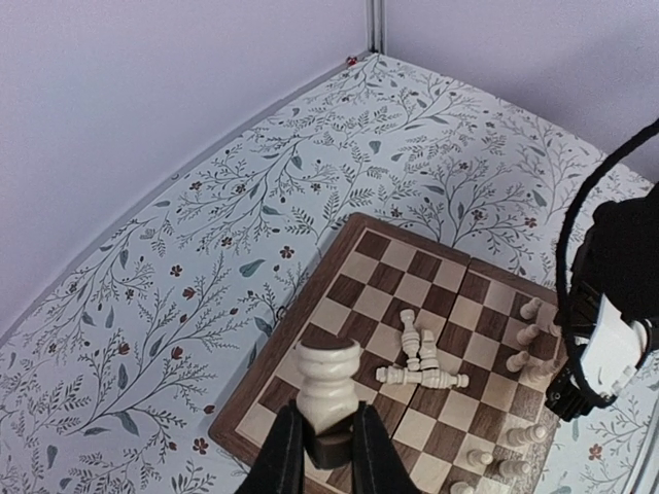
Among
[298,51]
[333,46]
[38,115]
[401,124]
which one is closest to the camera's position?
[38,115]

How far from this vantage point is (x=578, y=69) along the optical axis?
457 millimetres

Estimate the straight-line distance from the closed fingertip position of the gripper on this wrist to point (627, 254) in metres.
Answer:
0.151

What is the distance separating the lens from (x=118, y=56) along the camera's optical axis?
14.16 inches

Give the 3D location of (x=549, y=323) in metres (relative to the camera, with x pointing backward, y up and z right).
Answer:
(-0.301, -0.083, 0.225)

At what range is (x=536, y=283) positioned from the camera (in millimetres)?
327

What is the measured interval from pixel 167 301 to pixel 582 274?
0.414m

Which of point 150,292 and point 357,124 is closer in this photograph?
point 150,292

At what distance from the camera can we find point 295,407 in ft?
0.280

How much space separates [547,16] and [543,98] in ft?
0.525

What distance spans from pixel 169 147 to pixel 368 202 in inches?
12.72

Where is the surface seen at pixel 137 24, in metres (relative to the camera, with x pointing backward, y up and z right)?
(-0.353, 0.285, -0.248)

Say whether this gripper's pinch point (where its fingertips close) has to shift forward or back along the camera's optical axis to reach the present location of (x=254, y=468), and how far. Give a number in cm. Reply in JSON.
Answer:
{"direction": "back", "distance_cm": 3.2}

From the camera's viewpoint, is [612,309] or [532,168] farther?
[532,168]

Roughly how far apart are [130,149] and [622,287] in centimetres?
56.1

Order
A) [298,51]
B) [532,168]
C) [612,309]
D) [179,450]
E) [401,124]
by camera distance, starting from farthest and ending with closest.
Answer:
[298,51] → [401,124] → [532,168] → [179,450] → [612,309]

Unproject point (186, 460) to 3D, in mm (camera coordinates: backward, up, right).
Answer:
(-278, -213, -136)

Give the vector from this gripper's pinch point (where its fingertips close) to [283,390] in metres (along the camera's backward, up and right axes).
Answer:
(-0.200, -0.081, -0.039)

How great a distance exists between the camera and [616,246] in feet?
0.425

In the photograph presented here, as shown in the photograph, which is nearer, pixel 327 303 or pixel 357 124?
pixel 327 303

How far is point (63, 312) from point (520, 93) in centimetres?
85.8

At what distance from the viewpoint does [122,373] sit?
1.091ft

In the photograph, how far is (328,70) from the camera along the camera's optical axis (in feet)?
2.252

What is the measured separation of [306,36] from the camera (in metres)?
0.589

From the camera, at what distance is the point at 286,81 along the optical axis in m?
0.622

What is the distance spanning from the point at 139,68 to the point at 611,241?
529mm

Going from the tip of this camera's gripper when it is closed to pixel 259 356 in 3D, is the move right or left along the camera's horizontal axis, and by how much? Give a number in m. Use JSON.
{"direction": "left", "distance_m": 0.063}
